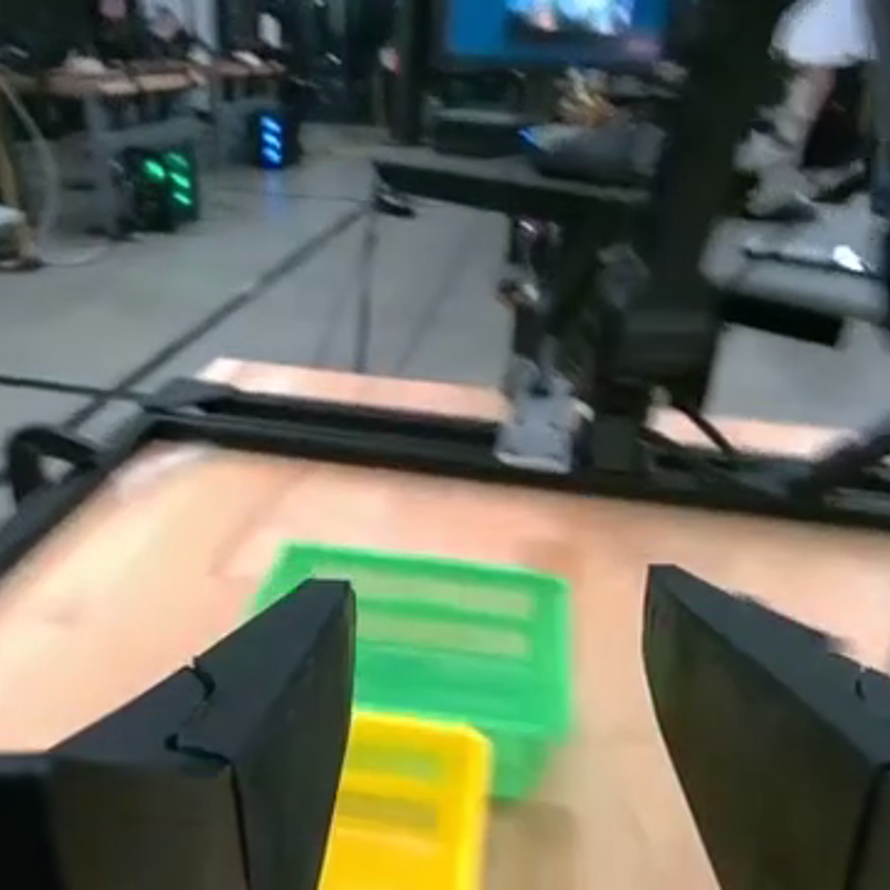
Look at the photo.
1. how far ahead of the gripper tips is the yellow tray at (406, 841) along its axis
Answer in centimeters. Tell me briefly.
16.2cm in the pointing direction.
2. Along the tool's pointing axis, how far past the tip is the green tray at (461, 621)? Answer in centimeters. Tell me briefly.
About 27.6cm, forward only.
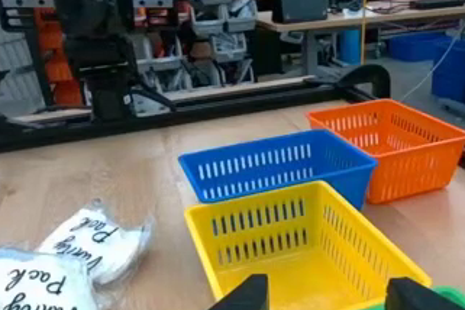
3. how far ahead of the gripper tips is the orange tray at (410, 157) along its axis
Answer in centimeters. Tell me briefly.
31.8cm in the pointing direction.
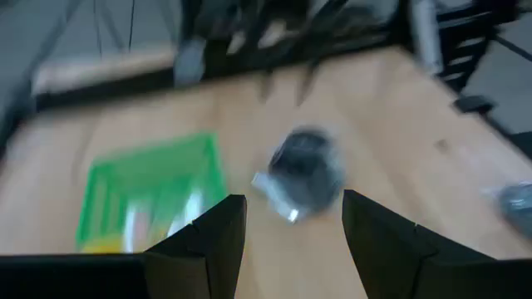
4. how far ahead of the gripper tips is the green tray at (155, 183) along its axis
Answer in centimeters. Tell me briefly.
22.1cm in the pointing direction.
